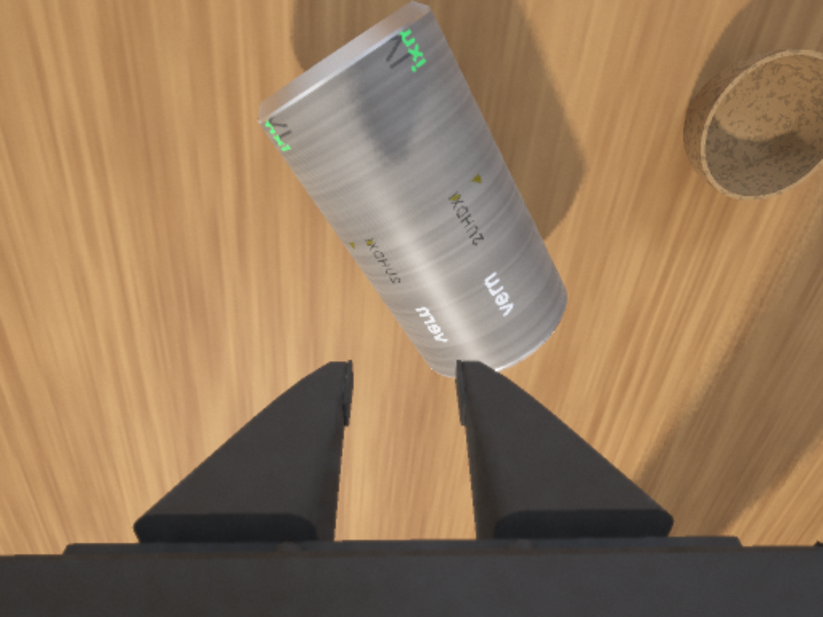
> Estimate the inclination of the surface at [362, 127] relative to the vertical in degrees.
89 deg
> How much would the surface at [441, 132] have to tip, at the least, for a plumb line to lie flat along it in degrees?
56 deg
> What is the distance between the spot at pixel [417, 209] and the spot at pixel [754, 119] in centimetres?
15.5 cm
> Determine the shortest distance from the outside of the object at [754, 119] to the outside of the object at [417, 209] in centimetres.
6.7 cm
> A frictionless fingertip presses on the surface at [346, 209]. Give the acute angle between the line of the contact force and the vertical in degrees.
37 deg
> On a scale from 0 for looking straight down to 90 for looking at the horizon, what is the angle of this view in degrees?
29 deg
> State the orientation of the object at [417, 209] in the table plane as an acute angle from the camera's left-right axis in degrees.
60 deg
